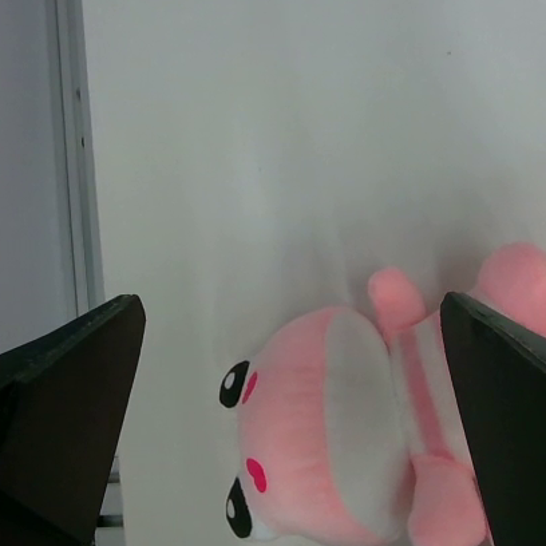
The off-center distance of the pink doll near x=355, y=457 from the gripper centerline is 2.8 centimeters to the right.
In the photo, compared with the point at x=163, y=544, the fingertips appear higher.
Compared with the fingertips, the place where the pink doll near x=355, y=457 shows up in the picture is lower.
